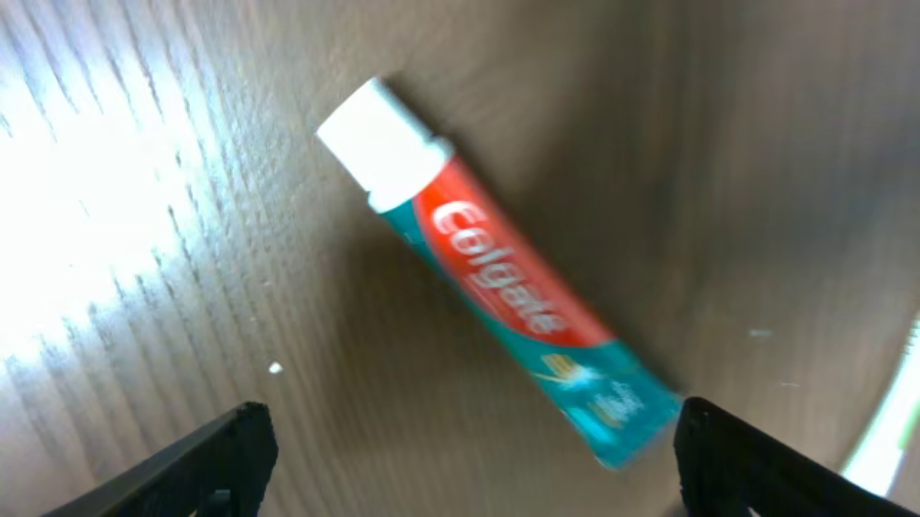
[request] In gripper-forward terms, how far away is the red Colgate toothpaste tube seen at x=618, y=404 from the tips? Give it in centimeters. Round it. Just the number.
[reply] 5
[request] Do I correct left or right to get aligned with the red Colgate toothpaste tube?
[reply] right
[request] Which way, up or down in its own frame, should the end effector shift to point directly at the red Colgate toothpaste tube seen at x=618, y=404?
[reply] down
